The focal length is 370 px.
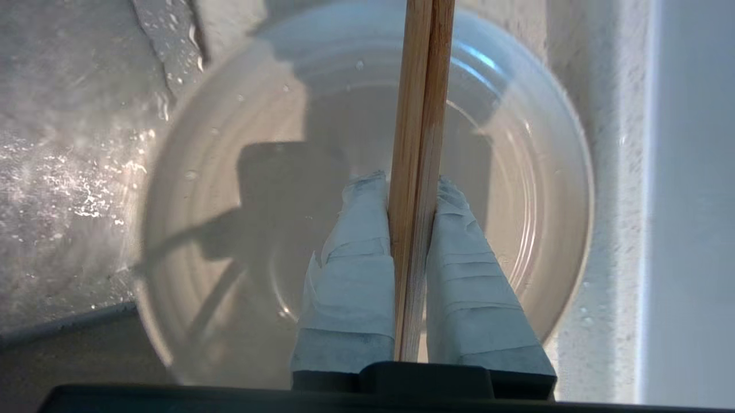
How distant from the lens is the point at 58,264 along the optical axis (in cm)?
34.1

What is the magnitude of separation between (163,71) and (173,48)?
0.89 inches

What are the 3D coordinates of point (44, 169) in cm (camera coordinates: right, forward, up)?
(-29.1, 32.7, 3.4)

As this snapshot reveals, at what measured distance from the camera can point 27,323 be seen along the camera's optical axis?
1.115ft

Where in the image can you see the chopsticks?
[419, 115]

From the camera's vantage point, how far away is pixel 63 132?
326 millimetres

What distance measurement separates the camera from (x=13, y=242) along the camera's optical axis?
330 millimetres

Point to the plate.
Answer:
(516, 172)

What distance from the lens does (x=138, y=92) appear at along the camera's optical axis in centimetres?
33.4

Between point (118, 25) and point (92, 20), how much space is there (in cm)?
2.0

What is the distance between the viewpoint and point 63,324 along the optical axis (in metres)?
0.344

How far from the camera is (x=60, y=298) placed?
1.129ft

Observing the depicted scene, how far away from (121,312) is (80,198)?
0.377 ft

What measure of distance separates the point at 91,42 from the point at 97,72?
0.081 feet

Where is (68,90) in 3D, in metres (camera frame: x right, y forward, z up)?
(-0.265, 0.321, 0.103)

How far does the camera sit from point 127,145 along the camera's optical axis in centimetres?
34.0
